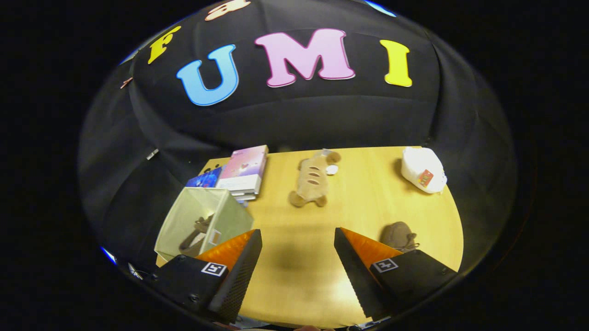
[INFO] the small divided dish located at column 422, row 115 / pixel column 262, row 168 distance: not in this picture
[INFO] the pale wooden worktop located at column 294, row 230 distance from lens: 40.5 centimetres
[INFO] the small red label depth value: 31.1 centimetres
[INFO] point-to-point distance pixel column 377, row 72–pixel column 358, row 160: 46.6 centimetres
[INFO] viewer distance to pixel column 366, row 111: 58.6 centimetres
